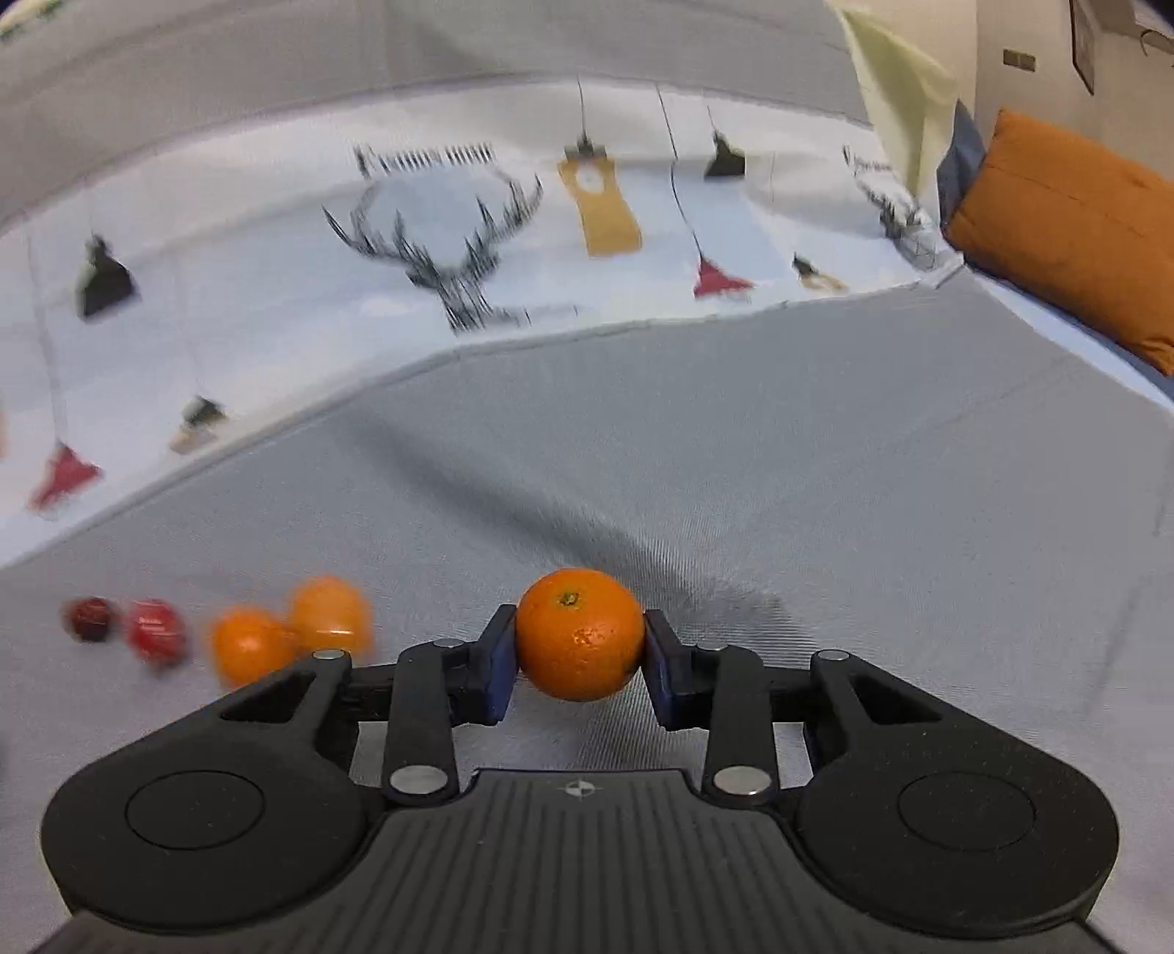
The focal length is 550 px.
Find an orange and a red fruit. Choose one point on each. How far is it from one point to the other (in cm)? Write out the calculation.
Orange: pixel (577, 624), depth ≈ 12.3 cm
Red fruit: pixel (156, 634), depth ≈ 17.3 cm
Offset in the image plane ≈ 18.0 cm
Depth offset = 17.3 - 12.3 = 5.0 cm
Straight-line distance = √(offset in the image plane² + depth offset²) = √(18.0² + 5.0²) = 18.7 cm
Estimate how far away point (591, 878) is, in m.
0.04
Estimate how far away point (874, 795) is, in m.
0.05
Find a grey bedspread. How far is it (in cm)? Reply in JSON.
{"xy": [899, 478], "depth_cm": 26.4}
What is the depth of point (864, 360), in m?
0.38
